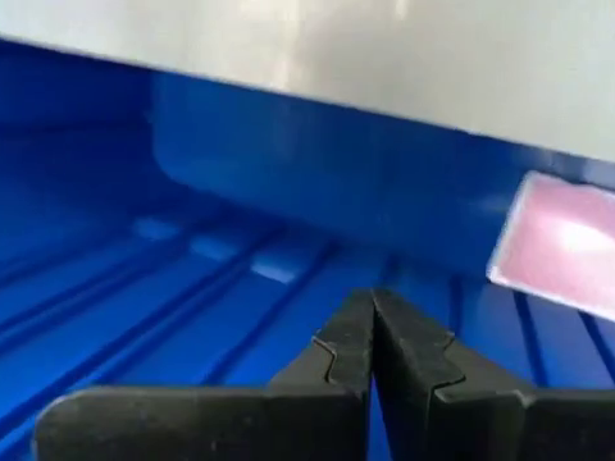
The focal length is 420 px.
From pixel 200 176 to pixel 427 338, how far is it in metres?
0.192

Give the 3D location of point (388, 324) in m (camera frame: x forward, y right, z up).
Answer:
(0.080, 0.016, -0.018)

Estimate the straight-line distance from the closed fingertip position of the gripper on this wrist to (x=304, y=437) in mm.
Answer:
76

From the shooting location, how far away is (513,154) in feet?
0.611

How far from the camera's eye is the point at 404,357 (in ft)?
0.229

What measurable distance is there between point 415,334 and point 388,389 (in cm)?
1.5

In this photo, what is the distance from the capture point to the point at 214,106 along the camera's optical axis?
0.227 meters

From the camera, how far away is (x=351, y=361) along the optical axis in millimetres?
65

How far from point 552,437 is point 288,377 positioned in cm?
3.6

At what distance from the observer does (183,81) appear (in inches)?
9.04

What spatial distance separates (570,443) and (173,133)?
0.781 ft

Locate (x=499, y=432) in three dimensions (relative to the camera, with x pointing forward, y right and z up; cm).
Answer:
(4.0, 1.9, -2.0)

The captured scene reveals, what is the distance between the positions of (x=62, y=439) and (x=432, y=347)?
0.053m

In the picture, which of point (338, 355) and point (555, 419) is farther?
point (338, 355)

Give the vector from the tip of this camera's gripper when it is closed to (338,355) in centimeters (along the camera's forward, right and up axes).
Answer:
(-4.2, -1.2, 0.0)

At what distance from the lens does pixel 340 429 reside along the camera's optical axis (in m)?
0.035

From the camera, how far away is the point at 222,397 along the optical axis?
0.035 metres

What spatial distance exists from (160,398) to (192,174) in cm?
21.6

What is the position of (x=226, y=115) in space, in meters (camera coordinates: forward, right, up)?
(0.227, -0.043, 0.062)

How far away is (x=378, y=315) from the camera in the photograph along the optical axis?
0.085 metres

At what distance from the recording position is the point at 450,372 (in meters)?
0.061
